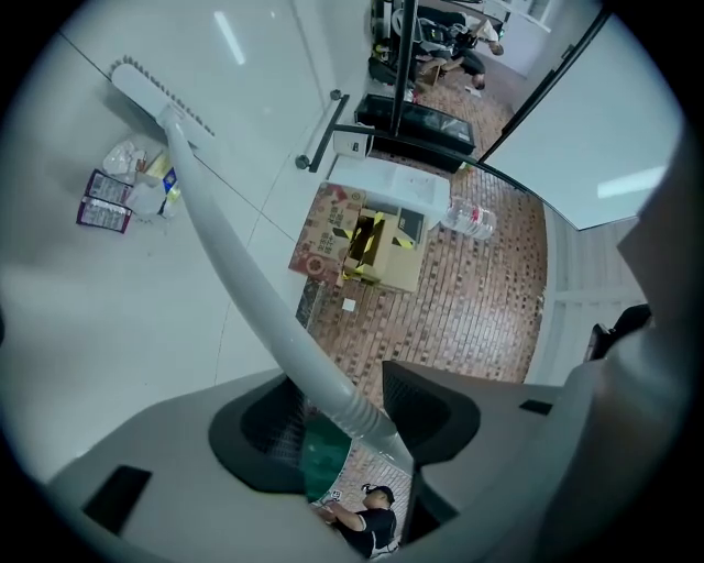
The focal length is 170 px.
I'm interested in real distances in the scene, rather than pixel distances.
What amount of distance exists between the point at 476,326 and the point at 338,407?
1647 mm

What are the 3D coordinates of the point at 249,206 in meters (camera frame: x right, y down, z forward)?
(-0.329, -0.238, 0.494)

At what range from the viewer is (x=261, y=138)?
0.414m

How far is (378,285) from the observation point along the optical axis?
1.130 meters

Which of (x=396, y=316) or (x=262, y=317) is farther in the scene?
(x=396, y=316)

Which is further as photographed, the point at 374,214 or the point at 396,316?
the point at 396,316

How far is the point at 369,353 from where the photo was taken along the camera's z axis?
1.253m

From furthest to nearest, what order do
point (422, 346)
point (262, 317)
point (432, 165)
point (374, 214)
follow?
point (432, 165) > point (422, 346) > point (374, 214) > point (262, 317)

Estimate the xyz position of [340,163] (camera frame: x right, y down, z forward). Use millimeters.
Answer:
(-40, -792, 1035)

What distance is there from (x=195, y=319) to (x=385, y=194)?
112.9 cm

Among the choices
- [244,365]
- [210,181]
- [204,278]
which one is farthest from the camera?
[244,365]

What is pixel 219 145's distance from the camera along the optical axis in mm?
297

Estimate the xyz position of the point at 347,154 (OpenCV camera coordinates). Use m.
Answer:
(0.007, -0.844, 1.001)

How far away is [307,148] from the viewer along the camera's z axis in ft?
2.277

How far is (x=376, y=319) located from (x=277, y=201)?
1059mm

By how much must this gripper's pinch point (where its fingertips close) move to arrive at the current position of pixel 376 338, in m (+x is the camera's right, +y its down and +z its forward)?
(0.235, 0.441, 1.152)

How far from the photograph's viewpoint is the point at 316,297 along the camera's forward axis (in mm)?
1309

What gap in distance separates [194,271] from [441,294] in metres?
1.512

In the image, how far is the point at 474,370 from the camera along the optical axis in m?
1.156

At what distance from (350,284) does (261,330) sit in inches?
49.00

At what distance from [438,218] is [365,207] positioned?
50.7cm

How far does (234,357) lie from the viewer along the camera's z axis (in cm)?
61.6

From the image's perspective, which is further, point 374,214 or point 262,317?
point 374,214

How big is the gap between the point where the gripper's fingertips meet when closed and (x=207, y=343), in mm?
612

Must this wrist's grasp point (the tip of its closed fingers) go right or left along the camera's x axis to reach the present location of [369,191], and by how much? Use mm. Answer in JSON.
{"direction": "right", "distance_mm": 140}

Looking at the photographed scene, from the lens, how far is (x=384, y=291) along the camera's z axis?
1299 millimetres

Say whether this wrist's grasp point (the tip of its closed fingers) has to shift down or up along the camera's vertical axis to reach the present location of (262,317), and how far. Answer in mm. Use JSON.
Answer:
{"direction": "up", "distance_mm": 31}
